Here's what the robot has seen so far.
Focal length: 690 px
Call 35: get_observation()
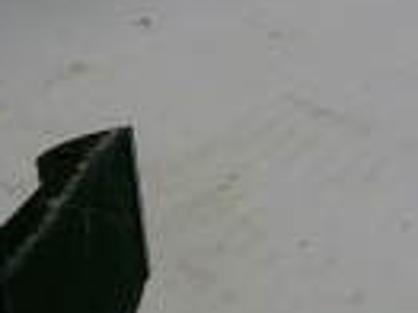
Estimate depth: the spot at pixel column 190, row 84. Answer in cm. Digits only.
33.8

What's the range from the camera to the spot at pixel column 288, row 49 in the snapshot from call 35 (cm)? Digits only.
35.1

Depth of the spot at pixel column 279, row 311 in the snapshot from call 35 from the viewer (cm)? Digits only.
22.3

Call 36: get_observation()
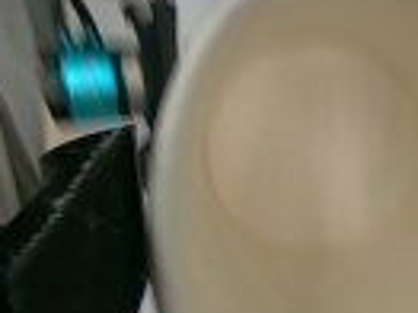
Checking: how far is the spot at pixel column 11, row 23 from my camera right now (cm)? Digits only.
39.3

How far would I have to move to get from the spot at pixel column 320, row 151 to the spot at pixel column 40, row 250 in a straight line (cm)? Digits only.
9.0

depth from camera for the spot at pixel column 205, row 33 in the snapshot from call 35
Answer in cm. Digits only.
37.4

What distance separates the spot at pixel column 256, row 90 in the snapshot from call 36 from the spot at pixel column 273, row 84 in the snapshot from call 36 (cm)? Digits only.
0.4

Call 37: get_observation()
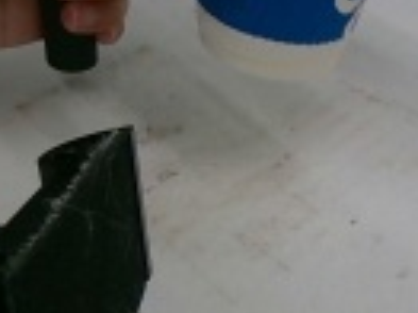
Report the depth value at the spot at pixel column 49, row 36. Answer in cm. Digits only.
33.0

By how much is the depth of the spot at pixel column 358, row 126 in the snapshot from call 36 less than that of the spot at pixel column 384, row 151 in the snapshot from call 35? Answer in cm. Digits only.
12.3

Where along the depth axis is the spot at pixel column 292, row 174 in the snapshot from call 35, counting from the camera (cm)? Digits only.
27.6

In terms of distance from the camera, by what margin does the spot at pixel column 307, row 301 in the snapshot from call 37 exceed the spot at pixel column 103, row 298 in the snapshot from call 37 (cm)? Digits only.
13.5

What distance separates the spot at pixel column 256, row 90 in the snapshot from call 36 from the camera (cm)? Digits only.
15.9

